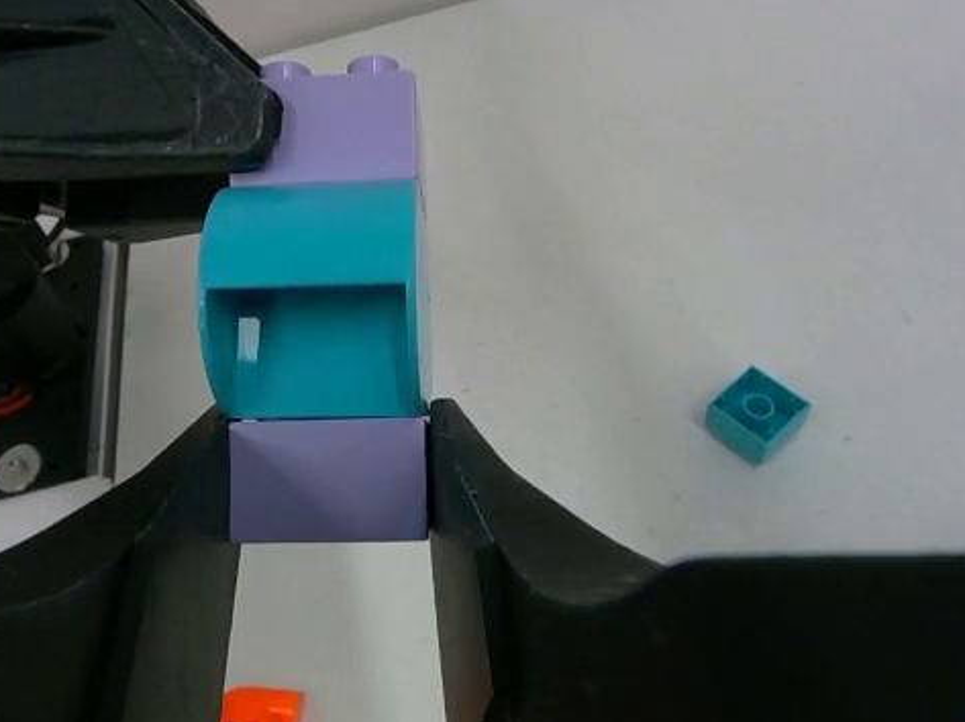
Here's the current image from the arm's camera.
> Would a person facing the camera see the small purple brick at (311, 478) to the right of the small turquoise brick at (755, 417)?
yes
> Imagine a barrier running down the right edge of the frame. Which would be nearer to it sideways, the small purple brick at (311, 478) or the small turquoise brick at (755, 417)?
the small turquoise brick
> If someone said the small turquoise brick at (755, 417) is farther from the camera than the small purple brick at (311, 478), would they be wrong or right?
right
